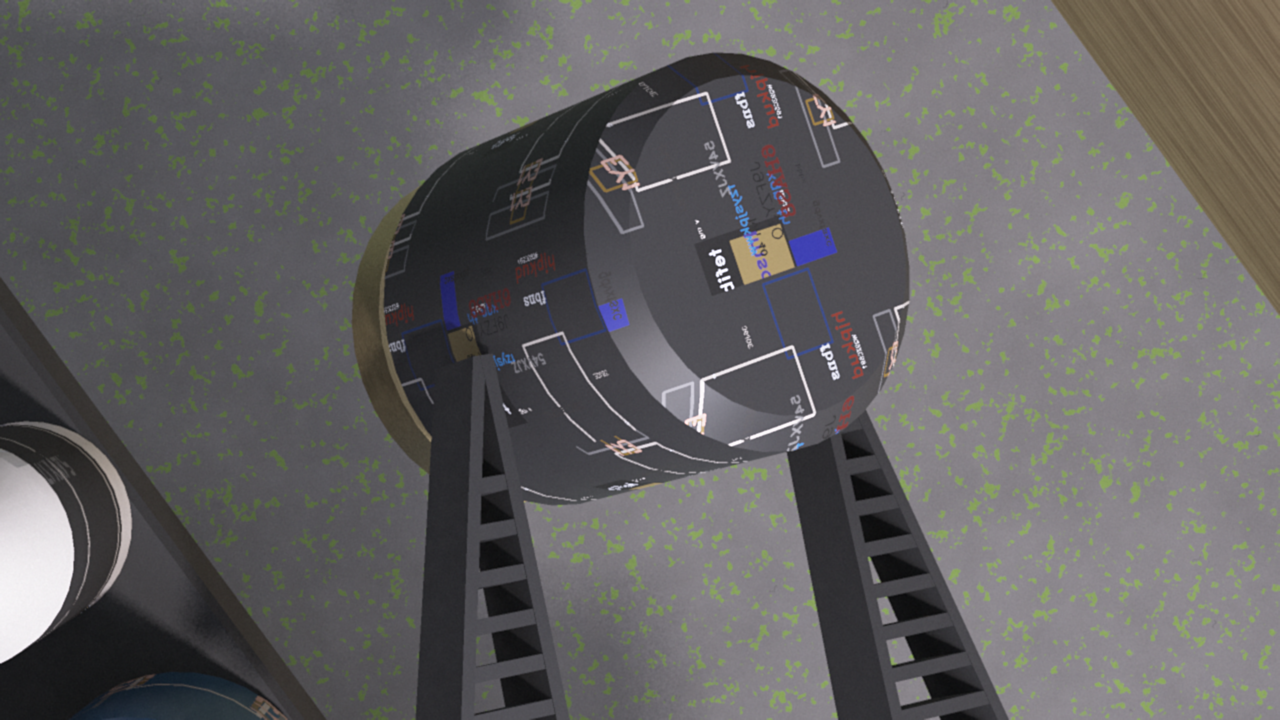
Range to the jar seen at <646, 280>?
24.5 in
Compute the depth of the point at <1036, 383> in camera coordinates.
56.7 in
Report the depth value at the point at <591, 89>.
56.6 in
